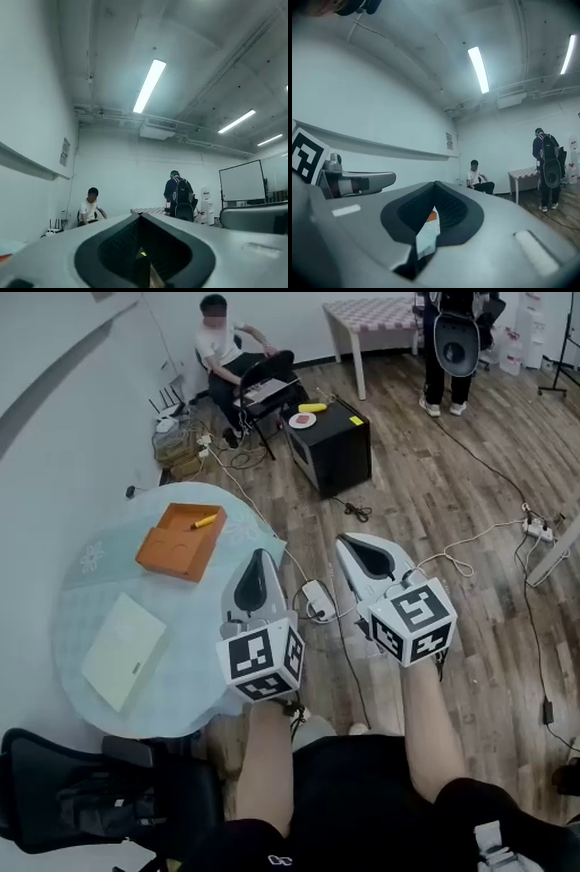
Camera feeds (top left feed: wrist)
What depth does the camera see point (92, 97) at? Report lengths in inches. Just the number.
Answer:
89.4
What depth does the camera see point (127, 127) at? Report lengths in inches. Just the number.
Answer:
141.9
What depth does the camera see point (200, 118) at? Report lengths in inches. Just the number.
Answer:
143.5
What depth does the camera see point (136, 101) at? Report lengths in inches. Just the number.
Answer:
85.6
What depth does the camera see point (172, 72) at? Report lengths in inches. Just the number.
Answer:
83.9
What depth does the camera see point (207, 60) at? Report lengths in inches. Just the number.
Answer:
72.8
